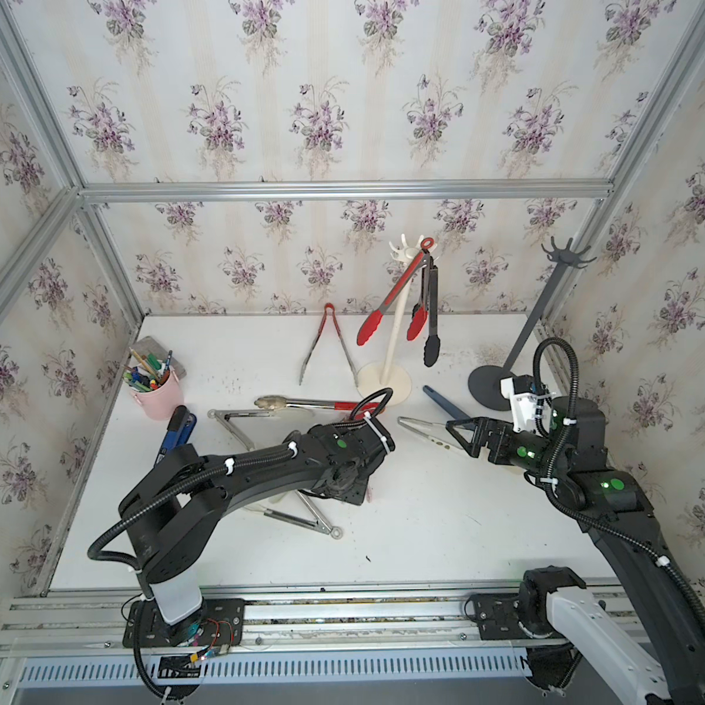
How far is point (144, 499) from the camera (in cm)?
47.6
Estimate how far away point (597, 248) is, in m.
1.062
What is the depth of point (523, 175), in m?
0.982
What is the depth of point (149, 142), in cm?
90.7
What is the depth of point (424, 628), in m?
0.742
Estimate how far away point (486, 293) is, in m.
1.238
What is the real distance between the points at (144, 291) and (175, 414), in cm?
43.0
